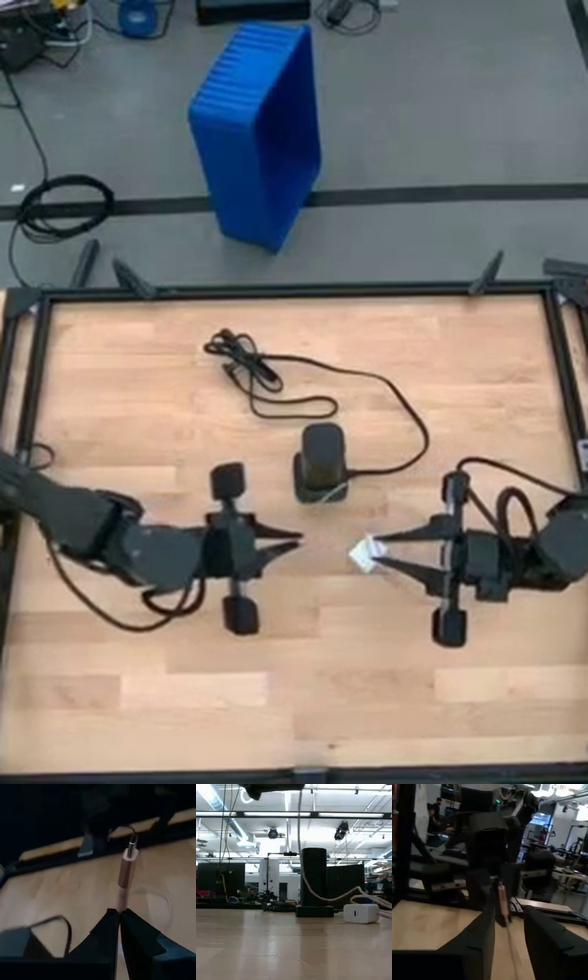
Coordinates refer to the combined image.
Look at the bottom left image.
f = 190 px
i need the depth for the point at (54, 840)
Approximately 121.0 centimetres.

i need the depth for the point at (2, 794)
Approximately 109.7 centimetres.

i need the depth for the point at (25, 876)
Approximately 66.3 centimetres.

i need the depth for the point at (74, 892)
Approximately 50.1 centimetres.

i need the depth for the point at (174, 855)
Approximately 48.9 centimetres.

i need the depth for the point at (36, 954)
Approximately 21.7 centimetres.

